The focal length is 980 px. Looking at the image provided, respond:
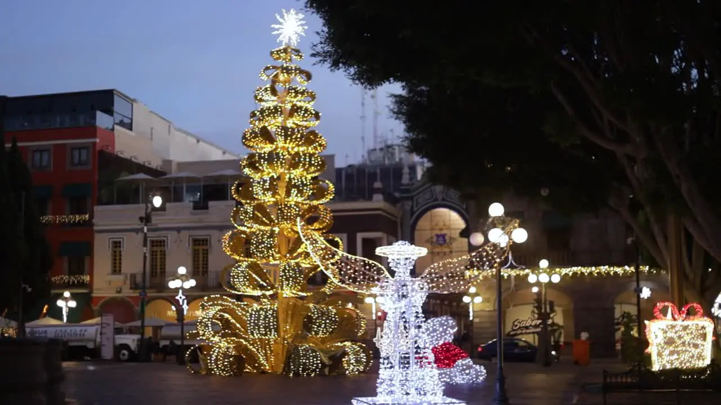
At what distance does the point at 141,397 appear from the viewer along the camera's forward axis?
19734 millimetres

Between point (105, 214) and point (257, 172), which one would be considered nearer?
point (257, 172)

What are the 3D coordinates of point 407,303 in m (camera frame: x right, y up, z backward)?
(0.83, -1.78, -17.23)

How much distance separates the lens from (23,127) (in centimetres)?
5356

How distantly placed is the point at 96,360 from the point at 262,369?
54.2 ft

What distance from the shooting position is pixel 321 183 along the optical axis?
30.2 meters

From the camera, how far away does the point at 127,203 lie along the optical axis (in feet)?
170

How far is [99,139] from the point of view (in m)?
51.8

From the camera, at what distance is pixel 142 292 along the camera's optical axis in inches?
1527

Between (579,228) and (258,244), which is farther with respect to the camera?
(579,228)

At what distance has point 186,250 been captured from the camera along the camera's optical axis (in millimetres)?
49812

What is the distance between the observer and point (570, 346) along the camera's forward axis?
4697 centimetres

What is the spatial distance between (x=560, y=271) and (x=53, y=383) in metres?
32.5

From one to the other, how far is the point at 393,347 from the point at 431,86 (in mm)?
6627

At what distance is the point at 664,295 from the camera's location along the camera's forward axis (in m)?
44.8

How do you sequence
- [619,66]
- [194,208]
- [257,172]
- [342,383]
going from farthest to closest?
[194,208] > [257,172] > [342,383] > [619,66]

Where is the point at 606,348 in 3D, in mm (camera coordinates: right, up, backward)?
(10891, -6475, -43406)

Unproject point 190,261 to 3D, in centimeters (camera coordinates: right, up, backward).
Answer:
(-863, -299, -4981)

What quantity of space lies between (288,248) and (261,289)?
137cm

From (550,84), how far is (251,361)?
12541 millimetres

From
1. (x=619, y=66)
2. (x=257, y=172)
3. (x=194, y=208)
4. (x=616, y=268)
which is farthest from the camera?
(x=194, y=208)

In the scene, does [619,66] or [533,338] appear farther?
[533,338]

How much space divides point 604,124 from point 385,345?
656cm
